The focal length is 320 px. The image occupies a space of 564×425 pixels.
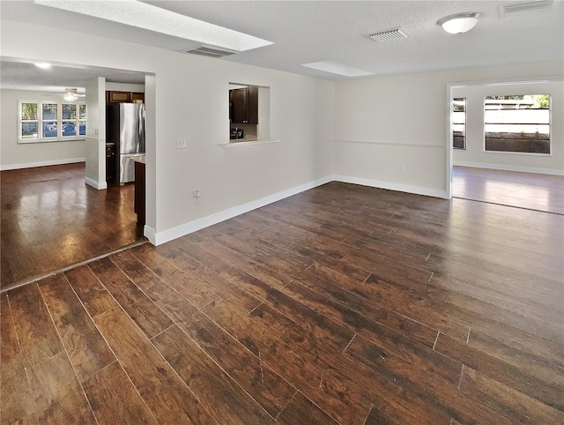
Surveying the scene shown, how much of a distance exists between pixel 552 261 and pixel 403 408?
2.86 metres

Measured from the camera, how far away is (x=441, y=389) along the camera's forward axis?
1.80m

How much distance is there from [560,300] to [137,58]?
4558mm

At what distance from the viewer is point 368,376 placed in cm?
191

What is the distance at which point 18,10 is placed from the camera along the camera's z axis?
7.75 feet

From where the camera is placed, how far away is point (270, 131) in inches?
216

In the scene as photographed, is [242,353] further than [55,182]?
No

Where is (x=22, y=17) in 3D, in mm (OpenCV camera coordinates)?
(-2018, -1518, 2506)

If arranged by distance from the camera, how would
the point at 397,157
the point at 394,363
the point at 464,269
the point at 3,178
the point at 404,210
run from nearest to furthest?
the point at 394,363, the point at 464,269, the point at 404,210, the point at 397,157, the point at 3,178

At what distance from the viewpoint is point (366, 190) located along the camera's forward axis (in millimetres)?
6699

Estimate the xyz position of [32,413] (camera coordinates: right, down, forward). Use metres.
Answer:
(-1.28, 1.03, 1.65)

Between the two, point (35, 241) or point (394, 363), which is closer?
point (394, 363)

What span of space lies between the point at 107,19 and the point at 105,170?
4992mm

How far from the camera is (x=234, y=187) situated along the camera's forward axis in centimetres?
497

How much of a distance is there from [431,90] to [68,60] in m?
5.58

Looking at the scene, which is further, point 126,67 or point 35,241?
point 35,241

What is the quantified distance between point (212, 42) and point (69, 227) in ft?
10.5

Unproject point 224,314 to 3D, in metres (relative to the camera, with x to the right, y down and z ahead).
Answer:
(-0.45, 0.80, 2.53)

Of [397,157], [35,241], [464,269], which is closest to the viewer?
[464,269]

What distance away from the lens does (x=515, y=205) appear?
18.2 ft

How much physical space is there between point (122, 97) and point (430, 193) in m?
7.31

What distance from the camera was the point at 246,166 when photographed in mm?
5113

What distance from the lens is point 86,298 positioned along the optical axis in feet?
9.01
